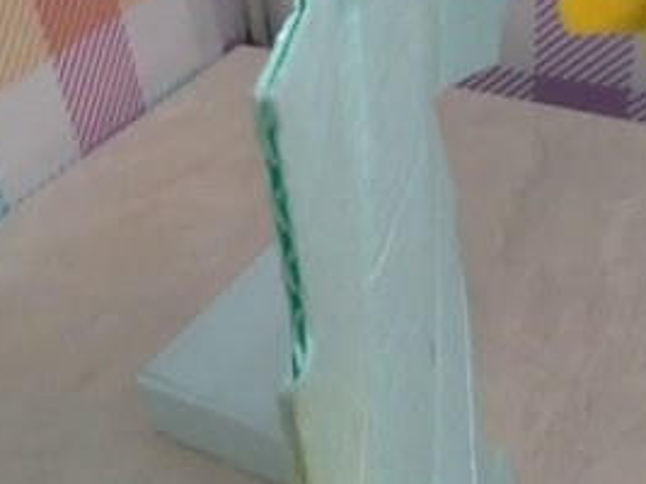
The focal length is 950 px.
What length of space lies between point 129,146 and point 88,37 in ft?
0.316

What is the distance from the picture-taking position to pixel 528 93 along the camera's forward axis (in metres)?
0.874

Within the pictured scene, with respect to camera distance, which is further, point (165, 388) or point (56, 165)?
point (56, 165)

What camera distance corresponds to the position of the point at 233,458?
19.95 inches

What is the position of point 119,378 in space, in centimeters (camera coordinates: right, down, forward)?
(-12.1, 8.2, 57.3)

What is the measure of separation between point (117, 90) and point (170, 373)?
1.285ft

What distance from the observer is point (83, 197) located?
74.0cm

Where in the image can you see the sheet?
[371, 216]

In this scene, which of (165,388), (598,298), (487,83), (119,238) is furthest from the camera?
(487,83)

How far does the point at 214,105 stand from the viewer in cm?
83.8

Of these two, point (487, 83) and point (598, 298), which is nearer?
point (598, 298)

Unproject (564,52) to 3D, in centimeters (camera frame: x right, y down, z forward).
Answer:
(21.4, -16.8, 83.2)

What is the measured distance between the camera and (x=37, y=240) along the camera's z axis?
69.7cm

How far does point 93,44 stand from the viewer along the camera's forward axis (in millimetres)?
800

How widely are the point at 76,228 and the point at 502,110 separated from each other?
1.157 feet

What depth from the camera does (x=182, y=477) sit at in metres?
0.507

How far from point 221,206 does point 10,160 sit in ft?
0.581

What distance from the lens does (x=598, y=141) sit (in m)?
0.730
